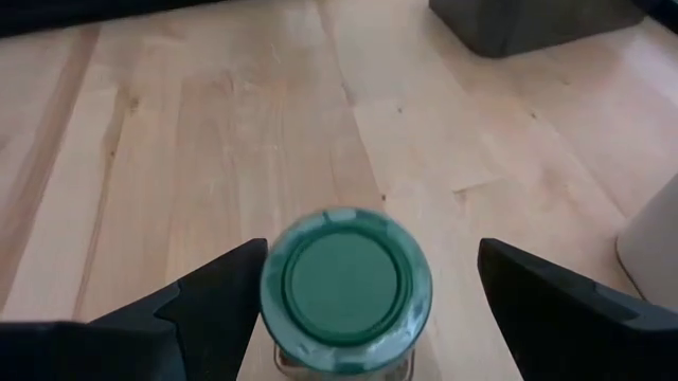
* **the surface at (482, 338) vs the surface at (565, 200) farther:** surface at (565, 200)
* **the surface at (624, 301) depth (cm):** 6.6
* **farthest of the surface at (195, 47) and the surface at (69, 228):** surface at (195, 47)
